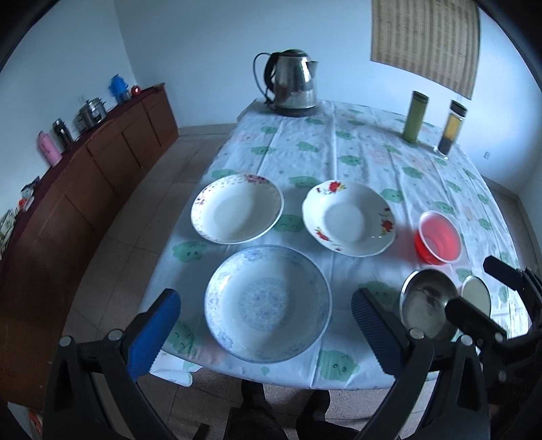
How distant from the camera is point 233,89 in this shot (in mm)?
1757

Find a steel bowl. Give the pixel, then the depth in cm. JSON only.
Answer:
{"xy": [428, 308], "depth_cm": 22.8}

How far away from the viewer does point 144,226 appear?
1.501m

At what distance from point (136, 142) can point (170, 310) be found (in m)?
2.195

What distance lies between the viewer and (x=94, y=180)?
1267mm

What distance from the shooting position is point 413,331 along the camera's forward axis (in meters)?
0.064

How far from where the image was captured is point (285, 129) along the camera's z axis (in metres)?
0.588

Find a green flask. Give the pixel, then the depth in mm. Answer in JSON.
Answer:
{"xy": [414, 117], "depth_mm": 467}

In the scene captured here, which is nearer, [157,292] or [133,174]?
[157,292]

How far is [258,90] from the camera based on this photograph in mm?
1726

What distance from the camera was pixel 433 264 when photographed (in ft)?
0.932

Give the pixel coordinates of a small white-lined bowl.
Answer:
(476, 294)

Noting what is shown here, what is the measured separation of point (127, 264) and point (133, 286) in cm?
19.8

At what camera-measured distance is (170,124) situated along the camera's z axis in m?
2.073

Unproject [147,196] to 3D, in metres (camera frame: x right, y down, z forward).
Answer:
(-1.106, -0.328, 1.705)

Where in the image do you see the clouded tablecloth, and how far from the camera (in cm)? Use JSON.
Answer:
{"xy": [365, 155], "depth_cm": 48.8}

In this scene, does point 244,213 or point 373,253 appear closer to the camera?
point 373,253

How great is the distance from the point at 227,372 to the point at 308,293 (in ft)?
0.546

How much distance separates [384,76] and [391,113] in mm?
1174

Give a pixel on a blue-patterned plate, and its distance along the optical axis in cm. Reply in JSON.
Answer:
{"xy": [267, 302], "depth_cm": 29.3}

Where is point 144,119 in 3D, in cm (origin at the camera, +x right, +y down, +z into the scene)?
(-125.5, -115.8, 164.9)

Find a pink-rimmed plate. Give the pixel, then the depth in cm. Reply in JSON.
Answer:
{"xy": [237, 208], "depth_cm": 40.9}

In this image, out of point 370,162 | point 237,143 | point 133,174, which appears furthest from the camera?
point 133,174
